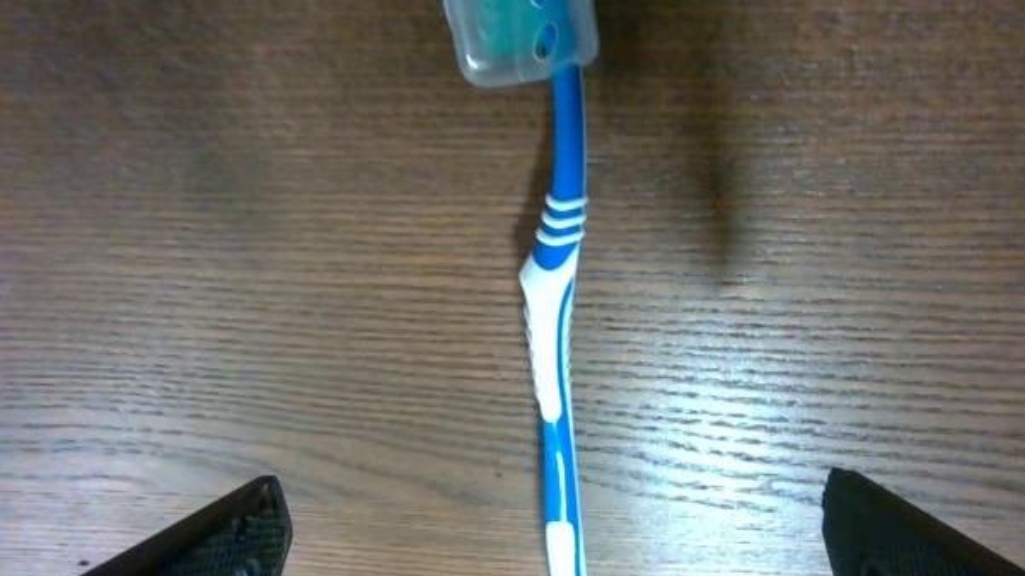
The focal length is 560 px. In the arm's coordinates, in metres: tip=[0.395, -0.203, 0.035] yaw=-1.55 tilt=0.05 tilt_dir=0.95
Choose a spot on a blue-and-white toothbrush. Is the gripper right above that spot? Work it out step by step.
Blue-and-white toothbrush: pixel (524, 40)
Where the gripper would land: (547, 397)
Offset right in the image: about -0.004 m
Offset up in the image: about 0.074 m
Image right, in the arm's axes = (cos(yaw), sin(yaw)) = (cos(-1.55), sin(-1.55)) = (0.021, -1.000)
Image up, in the arm's axes = (-sin(yaw), cos(yaw)) = (1.000, 0.021)
Move = offset right * image right + offset up * image up = -0.004 * (0.021, -1.000) + 0.074 * (1.000, 0.021) = (0.074, 0.006) m
New position = tip + move = (0.395, -0.203) + (0.074, 0.006) = (0.469, -0.197) m
Length of the move = sqrt(0.074^2 + 0.006^2) = 0.074 m
Lined up (within 0.02 m)? 0.074 >= 0.02, so no
